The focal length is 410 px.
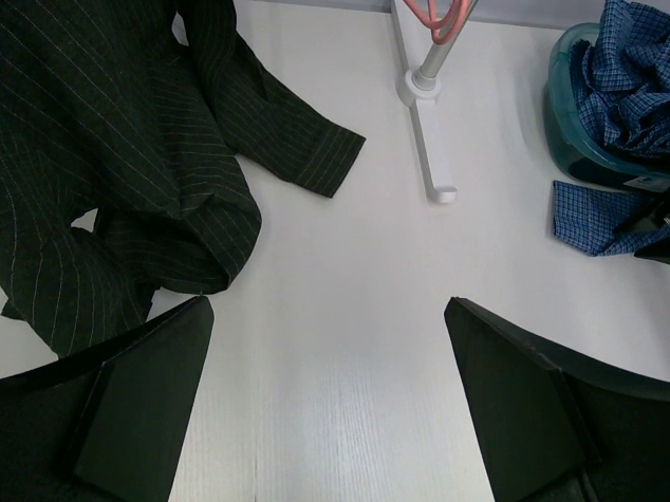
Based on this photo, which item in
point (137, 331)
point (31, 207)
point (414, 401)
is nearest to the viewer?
point (137, 331)

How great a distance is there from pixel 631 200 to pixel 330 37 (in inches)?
19.94

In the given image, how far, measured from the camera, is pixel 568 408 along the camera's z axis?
2.95 inches

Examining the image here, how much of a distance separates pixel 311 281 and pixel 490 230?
25.4cm

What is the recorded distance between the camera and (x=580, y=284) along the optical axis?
1.794 ft

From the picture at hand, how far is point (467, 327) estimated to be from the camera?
0.13m

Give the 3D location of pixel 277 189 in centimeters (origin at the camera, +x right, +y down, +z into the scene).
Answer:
(-7.2, -7.6, 51.5)

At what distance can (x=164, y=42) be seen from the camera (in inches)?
17.98

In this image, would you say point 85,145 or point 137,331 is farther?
point 85,145

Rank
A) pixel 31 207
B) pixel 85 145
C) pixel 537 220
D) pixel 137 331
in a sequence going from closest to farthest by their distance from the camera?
pixel 137 331
pixel 31 207
pixel 85 145
pixel 537 220

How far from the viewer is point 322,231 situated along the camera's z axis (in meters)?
0.51

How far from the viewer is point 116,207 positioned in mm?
316

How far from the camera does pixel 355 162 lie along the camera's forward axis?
549 millimetres

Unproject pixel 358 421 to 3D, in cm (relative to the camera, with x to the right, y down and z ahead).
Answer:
(2.6, 18.4, 44.1)

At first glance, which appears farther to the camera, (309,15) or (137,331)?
(309,15)

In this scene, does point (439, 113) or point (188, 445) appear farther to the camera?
point (439, 113)

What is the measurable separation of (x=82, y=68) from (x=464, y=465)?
1.614 ft

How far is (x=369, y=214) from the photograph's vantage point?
0.53 m

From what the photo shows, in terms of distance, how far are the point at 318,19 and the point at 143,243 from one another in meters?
0.44

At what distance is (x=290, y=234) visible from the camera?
499mm

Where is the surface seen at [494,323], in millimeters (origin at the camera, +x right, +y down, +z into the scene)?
(44, 20, 113)

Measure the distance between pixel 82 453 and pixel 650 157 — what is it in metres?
0.67

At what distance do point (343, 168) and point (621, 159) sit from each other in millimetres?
359
